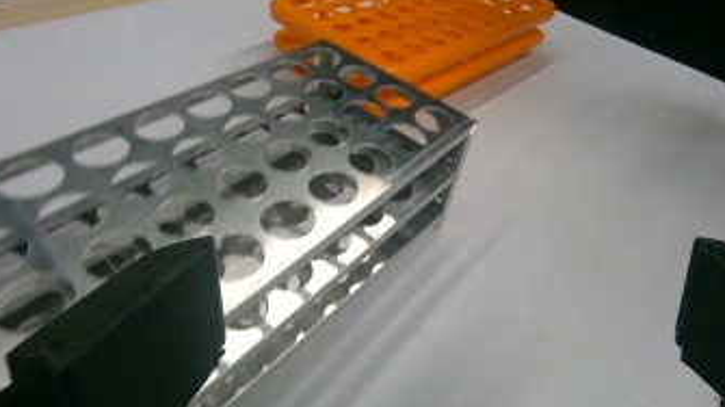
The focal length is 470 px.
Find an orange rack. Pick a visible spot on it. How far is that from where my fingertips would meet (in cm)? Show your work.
Where the fingertips would meet: at (447, 252), depth ≈ 11.4 cm
Orange rack: at (442, 35), depth ≈ 34.6 cm
Ahead = object depth - fingertip depth = 34.6 - 11.4 = 23.2 cm
Right of the fingertips ≈ 1.7 cm
Down from the fingertips ≈ -14.4 cm
Total distance = sqrt(ahead^2 + right^2 + down^2) = sqrt(23.2^2 + 1.7^2 + (-14.4)^2) = 27.4 cm
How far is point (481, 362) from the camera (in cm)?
22.4
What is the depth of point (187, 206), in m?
0.159
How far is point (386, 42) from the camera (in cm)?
32.2
